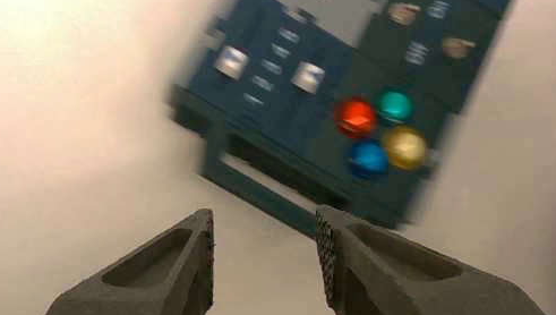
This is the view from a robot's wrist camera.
**Would you say the spot at pixel (140, 121) is behind the spot at pixel (215, 99), depth-wise, from the camera's view?**
yes

**distance camera the silver top switch at (402, 13)
[m] Reply in plain English.**
That's 0.410 meters.

**how far the silver top switch at (402, 13) from the spot at pixel (67, 76)
[m] Reply in plain English.**
roughly 0.288 meters

**For this image, determine the depth of the box at (344, 59). [m] Reply in plain English.**
I'd estimate 0.391 meters.

